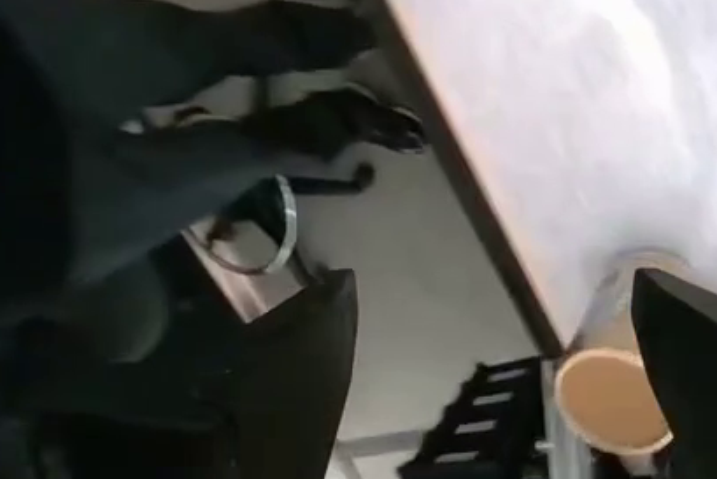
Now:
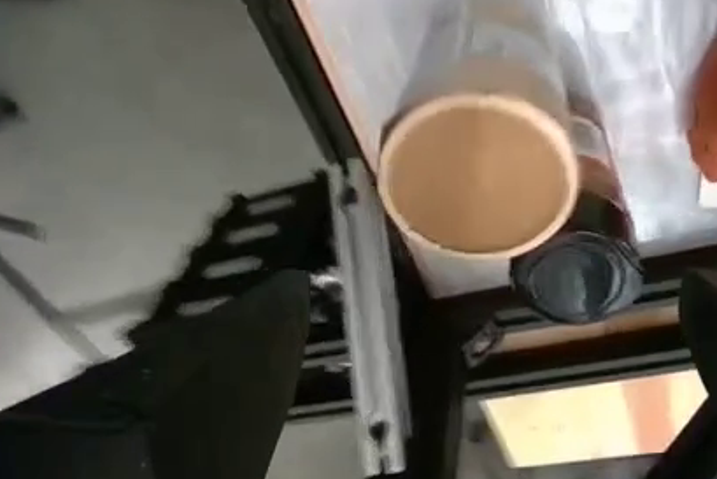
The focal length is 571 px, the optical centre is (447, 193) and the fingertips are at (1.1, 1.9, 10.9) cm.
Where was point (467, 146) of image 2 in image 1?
[610, 379]
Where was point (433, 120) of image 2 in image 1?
[586, 362]
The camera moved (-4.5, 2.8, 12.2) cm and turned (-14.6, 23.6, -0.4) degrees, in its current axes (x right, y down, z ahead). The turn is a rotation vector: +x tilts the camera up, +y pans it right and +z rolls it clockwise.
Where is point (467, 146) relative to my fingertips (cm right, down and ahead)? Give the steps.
In image 1: (610, 379)
Lens distortion: small
Without the rotation = (610, 379) rotated by (14.6, -23.6, 0.4) degrees = (366, 223)
Parallax in x = 366 - 467 = -101 px
Pixels from centre = 366 - 447 = -81 px
Depth = (focal length * move right - pixels from centre * move ahead) / parallax = (571 * (-4.5) - (-81) * 12.2) / (-101) = (-2569.5 - (-988.2)) / (-101) = -1581.3 / (-101) = 15.7 cm
Right of the camera = (x - centre x) * depth / focal length = (467 - 447) * 15.7 / 571 = 0.5 cm
Down from the camera = (y - centre y) * depth / focal length = (146 - 193) * 15.7 / 571 = -1.3 cm
Offset = (right, down, depth) - fingertips = (0.5, -1.3, 15.7) - (1.1, 1.9, 10.9) = (-0.6, -3.2, 4.8) cm
Would the fingertips close on that exact spot? no
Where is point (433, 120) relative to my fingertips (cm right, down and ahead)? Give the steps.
In image 1: (586, 362)
Lens distortion: small
Without the rotation = (586, 362) rotated by (14.6, -23.6, 0.4) degrees = (344, 209)
Parallax in x = 344 - 433 = -89 px
Pixels from centre = 344 - 447 = -103 px
Depth = (focal length * move right - pixels from centre * move ahead) / parallax = (571 * (-4.5) - (-103) * 12.2) / (-89) = (-2569.5 - (-1256.6)) / (-89) = -1312.9 / (-89) = 14.8 cm
Right of the camera = (x - centre x) * depth / focal length = (433 - 447) * 14.8 / 571 = -0.4 cm
Down from the camera = (y - centre y) * depth / focal length = (120 - 193) * 14.8 / 571 = -1.9 cm
Offset = (right, down, depth) - fingertips = (-0.4, -1.9, 14.8) - (1.1, 1.9, 10.9) = (-1.5, -3.8, 3.9) cm
Would the fingertips close on that exact spot? no
